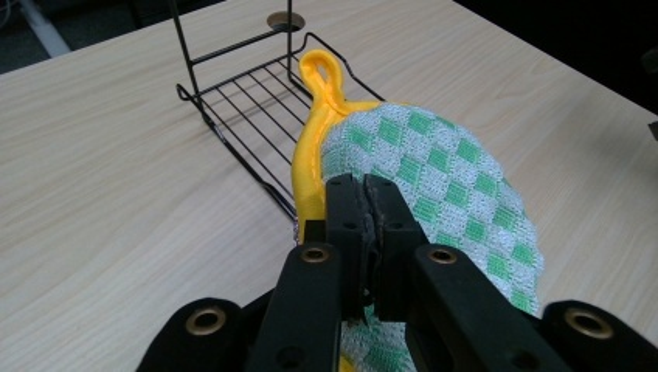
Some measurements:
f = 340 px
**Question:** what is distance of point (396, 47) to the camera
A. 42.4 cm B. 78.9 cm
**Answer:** A. 42.4 cm

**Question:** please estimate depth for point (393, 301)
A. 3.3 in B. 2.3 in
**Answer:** A. 3.3 in

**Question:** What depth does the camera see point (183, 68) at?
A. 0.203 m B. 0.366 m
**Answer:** B. 0.366 m

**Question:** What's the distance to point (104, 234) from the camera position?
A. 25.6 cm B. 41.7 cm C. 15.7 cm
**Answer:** A. 25.6 cm

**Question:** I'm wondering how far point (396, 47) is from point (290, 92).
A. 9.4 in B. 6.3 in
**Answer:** B. 6.3 in

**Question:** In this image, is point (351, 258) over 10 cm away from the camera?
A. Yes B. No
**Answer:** B. No

